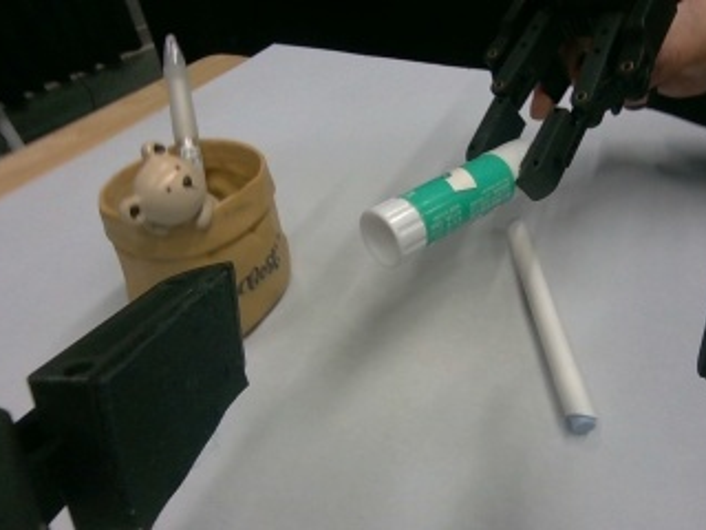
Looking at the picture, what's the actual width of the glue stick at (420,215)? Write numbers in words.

Twenty-one millimetres.

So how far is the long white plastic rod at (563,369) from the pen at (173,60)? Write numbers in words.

Two hundred forty-six millimetres.

